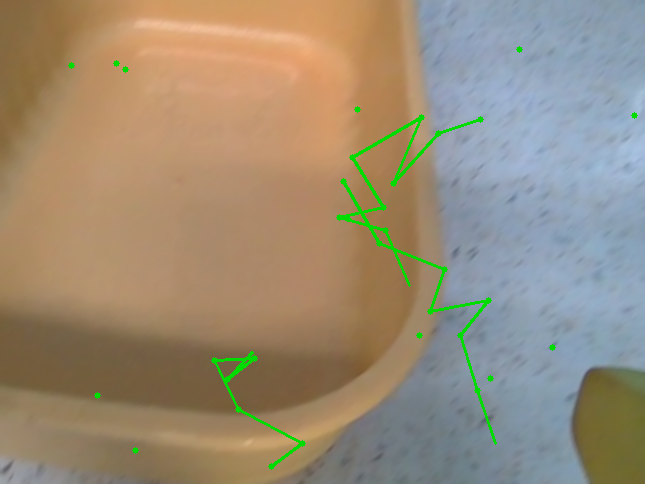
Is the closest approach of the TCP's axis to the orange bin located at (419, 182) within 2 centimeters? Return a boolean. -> false
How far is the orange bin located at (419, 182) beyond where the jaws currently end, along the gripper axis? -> 8.0 centimeters in the pointing direction.
